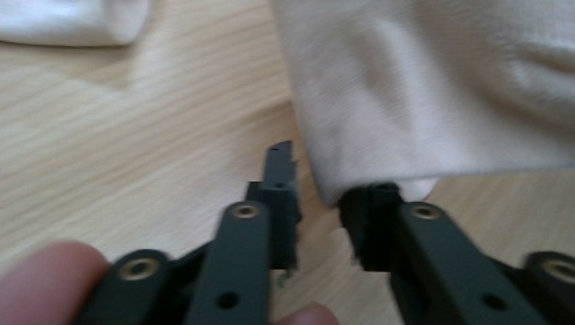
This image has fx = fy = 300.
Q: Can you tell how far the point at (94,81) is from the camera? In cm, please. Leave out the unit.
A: 13.1
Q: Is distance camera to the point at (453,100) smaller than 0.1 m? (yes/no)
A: yes
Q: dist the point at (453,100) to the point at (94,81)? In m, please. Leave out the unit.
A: 0.142
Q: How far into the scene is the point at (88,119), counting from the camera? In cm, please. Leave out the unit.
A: 12.0
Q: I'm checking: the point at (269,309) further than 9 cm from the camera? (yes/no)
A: no
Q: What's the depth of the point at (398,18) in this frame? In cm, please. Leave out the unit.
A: 7.7
